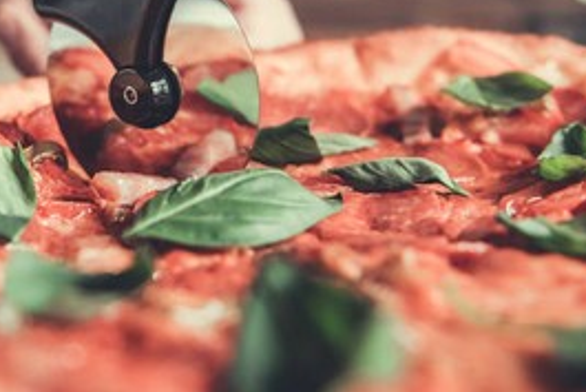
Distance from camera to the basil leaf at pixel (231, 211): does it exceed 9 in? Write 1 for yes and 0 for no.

1

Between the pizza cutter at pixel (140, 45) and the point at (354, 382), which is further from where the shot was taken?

The pizza cutter at pixel (140, 45).

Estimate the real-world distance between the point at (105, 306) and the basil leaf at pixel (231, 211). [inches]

2.7 in.

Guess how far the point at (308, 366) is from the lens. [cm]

40.4 cm.

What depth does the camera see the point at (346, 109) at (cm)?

66.5 cm.

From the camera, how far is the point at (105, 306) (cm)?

45.1 cm.

